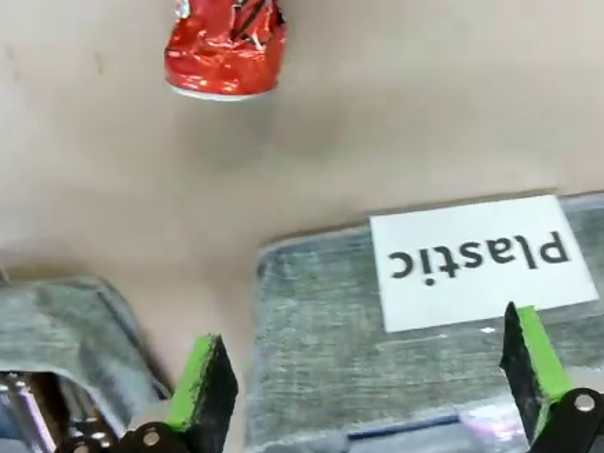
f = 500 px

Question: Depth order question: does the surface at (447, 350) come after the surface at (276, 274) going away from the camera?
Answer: No

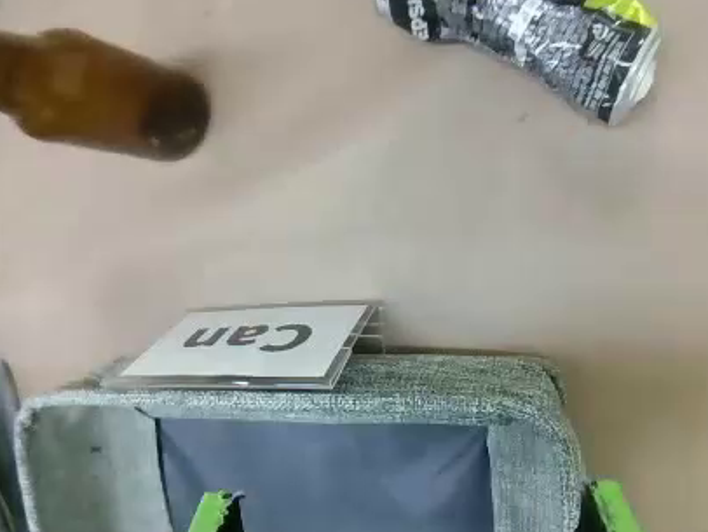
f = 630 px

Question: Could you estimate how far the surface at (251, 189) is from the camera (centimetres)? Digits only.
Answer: 34.7

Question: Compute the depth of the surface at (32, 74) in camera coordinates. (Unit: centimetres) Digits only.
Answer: 23.4

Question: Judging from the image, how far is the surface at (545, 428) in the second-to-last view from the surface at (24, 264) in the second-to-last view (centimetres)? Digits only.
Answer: 33.2

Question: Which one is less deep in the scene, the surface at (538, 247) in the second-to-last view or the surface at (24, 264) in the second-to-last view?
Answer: surface at (538, 247) in the second-to-last view

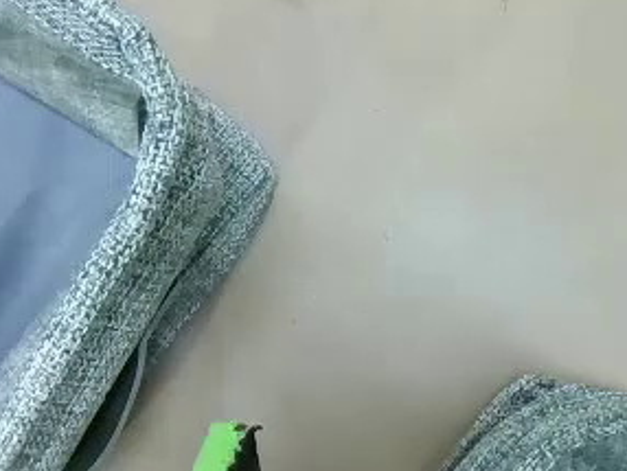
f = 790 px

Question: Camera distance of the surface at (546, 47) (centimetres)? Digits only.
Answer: 27.5

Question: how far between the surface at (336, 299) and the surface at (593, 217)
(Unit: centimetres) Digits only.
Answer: 9.5

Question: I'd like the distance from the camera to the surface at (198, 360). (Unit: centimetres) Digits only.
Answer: 26.6

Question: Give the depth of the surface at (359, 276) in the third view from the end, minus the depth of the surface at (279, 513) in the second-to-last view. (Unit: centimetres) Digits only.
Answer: -7.7

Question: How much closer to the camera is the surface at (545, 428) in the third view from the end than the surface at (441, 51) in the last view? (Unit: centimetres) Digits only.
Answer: 19.0

